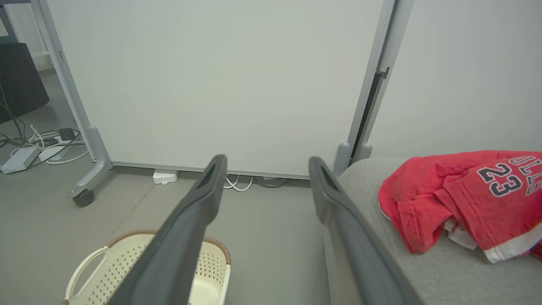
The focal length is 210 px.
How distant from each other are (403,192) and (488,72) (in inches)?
24.05

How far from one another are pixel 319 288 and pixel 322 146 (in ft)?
1.45

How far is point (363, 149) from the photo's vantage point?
0.75m

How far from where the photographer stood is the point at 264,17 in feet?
1.82

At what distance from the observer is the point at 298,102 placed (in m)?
0.67

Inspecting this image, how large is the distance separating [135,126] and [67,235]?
1.368 feet

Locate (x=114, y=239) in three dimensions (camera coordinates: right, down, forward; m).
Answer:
(-0.355, 0.205, 0.463)

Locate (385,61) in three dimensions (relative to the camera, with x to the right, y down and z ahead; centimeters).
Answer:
(33.7, -26.1, 59.3)

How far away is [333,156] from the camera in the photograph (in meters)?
0.78

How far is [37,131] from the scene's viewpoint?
1163mm

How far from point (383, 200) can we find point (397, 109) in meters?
0.46

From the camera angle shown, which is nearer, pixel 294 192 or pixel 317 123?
pixel 317 123

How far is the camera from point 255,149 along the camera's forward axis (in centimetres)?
77.9

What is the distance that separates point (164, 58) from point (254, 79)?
280mm

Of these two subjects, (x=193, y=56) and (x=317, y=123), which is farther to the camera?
(x=317, y=123)

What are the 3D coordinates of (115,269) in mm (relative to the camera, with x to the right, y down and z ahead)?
(-362, 280, 471)

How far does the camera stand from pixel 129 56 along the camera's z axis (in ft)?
2.07

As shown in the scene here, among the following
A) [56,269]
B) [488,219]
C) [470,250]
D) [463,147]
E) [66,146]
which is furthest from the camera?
[66,146]

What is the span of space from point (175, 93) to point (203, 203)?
2.298 feet

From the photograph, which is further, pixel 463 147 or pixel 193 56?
pixel 463 147

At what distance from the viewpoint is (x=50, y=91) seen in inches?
69.47

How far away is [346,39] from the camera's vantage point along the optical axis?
569 mm

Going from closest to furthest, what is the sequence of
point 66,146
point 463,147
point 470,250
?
point 470,250
point 463,147
point 66,146
